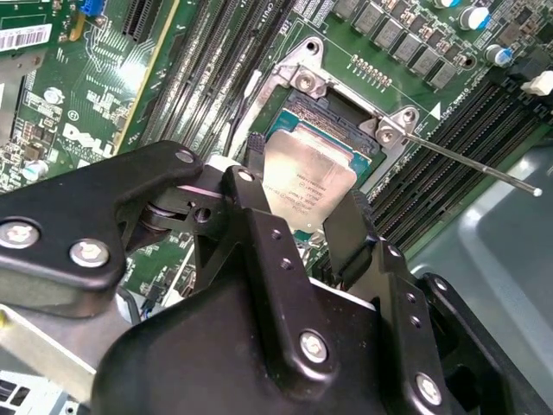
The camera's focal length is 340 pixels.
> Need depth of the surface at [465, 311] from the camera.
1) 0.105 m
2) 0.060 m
1
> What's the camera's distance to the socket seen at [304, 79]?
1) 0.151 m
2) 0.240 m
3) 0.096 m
1
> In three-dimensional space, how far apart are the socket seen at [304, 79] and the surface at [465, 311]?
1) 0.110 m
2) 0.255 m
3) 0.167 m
1
